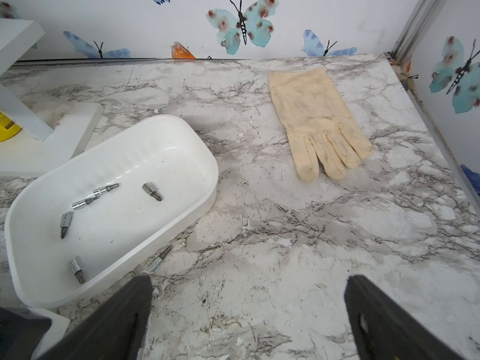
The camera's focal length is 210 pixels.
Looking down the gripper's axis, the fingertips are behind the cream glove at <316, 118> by 324 mm.
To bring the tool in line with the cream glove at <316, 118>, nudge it right.
